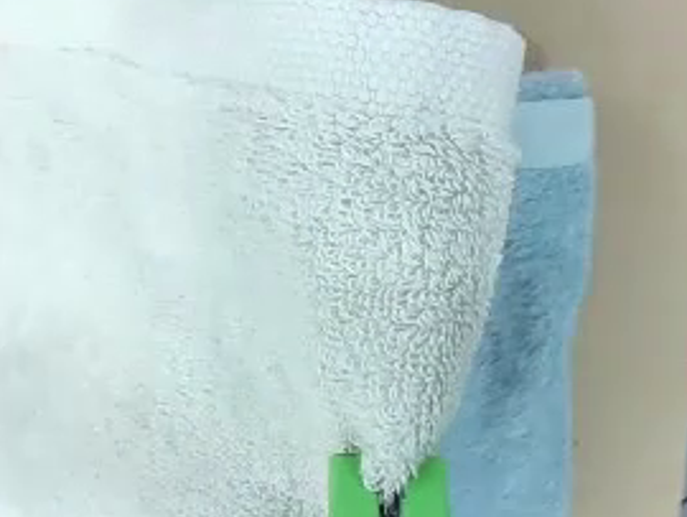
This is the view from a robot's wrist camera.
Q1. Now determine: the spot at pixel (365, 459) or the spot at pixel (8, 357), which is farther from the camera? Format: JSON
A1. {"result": "spot at pixel (8, 357)"}

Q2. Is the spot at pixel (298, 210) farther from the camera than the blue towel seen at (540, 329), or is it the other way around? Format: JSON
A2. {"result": "blue towel seen at (540, 329)"}

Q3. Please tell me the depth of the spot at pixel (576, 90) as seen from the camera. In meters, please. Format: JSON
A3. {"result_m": 0.253}

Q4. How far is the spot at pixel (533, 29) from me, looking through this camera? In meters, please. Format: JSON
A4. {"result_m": 0.275}

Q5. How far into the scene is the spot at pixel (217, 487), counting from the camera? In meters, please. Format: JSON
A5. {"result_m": 0.182}

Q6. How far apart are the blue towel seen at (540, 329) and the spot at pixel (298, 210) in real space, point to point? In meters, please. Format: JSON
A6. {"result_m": 0.126}

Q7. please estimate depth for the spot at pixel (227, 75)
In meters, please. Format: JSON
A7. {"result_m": 0.174}

